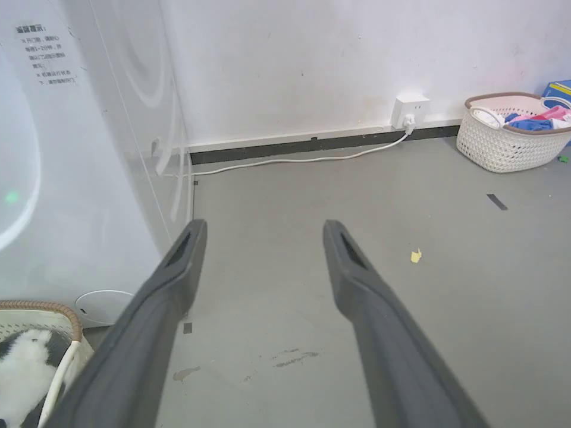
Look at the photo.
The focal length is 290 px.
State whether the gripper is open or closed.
The gripper is open.
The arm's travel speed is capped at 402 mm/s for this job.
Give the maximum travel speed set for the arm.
402 mm/s
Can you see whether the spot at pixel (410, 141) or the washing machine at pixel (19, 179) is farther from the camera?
When the spot at pixel (410, 141) and the washing machine at pixel (19, 179) are compared by camera distance, the farther is the spot at pixel (410, 141).
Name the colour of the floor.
Grey
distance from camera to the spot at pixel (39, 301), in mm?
Looking through the camera, the spot at pixel (39, 301) is about 426 millimeters away.
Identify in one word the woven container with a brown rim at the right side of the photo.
Basket
